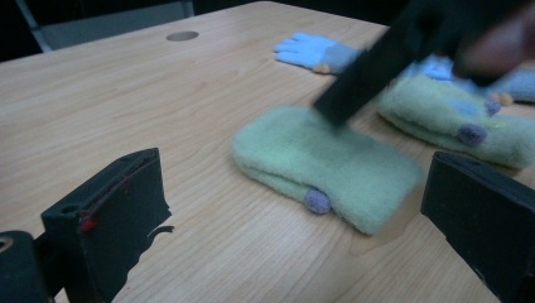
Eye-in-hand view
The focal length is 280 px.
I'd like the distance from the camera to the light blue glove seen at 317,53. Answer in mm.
around 326 mm
